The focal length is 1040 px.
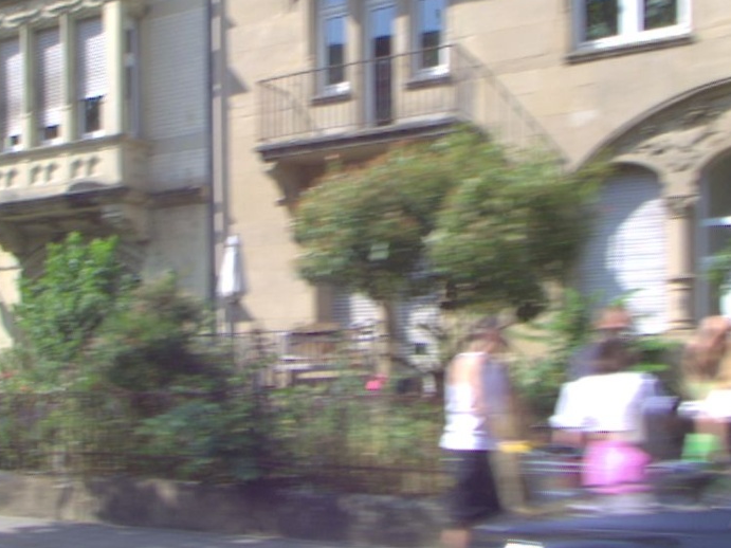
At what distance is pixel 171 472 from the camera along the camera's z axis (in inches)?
411

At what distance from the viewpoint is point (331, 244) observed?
9870 mm

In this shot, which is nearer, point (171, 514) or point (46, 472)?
point (171, 514)

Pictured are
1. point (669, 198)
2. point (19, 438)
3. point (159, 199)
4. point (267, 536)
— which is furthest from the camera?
point (159, 199)

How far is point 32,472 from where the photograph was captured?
36.3 feet

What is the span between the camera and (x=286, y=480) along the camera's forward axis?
990 cm

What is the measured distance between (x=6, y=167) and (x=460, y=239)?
11.7 meters

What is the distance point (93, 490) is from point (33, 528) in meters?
0.77

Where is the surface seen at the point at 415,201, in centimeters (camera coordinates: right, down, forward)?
(43, -62, 965)

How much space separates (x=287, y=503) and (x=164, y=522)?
4.59ft

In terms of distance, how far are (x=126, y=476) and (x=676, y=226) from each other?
779 cm

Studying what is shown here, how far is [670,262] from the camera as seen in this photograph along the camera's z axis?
14.2 meters

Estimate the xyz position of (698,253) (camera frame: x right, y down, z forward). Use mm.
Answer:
(4257, -218, 13964)

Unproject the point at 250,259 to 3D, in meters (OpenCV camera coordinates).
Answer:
(-1.89, -0.21, 16.76)

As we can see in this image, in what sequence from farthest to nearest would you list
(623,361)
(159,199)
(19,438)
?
(159,199)
(19,438)
(623,361)

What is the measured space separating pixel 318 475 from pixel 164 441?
1953mm

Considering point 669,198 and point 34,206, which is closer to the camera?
point 669,198

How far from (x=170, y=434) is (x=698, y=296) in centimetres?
731

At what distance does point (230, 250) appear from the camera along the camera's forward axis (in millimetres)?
16970

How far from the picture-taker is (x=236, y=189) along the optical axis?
16972 mm

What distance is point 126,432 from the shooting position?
10729 mm

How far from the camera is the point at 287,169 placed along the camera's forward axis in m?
16.0

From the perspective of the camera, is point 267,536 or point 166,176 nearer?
point 267,536
